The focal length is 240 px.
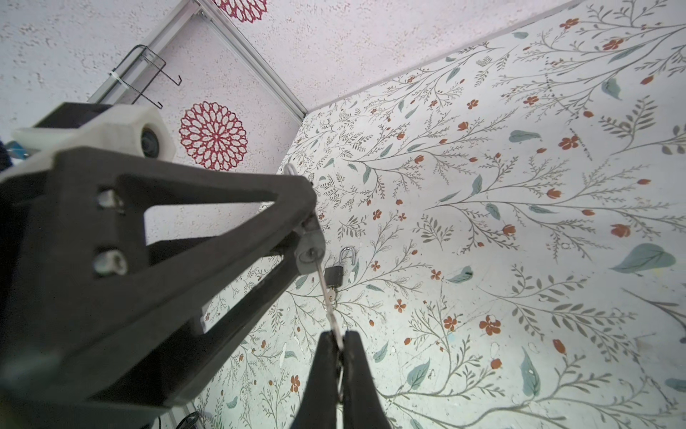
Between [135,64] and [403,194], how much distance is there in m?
0.604

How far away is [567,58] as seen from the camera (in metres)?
0.306

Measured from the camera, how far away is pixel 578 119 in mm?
263

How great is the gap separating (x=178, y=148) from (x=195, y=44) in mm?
253

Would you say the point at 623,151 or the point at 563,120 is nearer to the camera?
the point at 623,151

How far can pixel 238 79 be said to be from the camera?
68.7cm

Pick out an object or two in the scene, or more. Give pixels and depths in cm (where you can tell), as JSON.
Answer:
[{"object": "keyway", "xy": [311, 256], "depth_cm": 10.9}, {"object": "key", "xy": [331, 321]}]

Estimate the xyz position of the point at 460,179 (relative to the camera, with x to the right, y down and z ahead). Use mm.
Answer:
(159, -37, 319)

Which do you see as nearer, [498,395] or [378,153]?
[498,395]

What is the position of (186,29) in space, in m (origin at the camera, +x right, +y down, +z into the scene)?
(-0.380, -0.414, 0.590)

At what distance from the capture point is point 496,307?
0.229 meters

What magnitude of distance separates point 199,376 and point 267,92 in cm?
79.4

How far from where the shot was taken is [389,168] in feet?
1.349

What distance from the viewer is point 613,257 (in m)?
0.197

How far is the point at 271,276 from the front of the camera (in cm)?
11.1

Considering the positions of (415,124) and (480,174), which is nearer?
(480,174)

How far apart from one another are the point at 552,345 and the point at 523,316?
0.026 metres

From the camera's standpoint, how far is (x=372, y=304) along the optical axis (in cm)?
31.0
